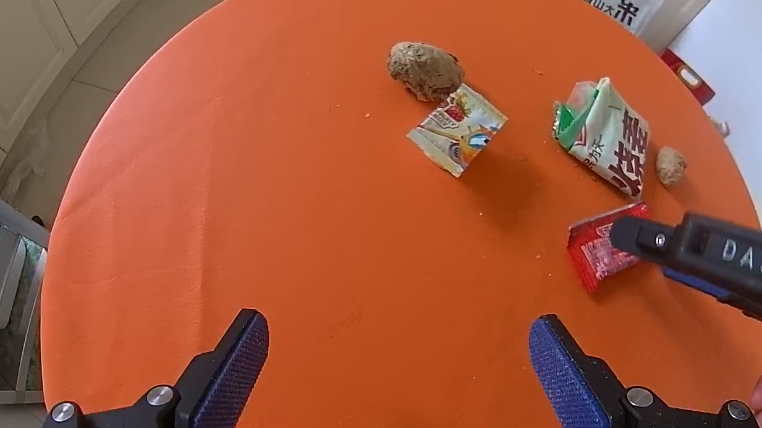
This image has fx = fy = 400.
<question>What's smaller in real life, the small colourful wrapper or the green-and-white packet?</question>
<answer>the small colourful wrapper</answer>
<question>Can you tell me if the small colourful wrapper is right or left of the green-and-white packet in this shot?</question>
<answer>left</answer>
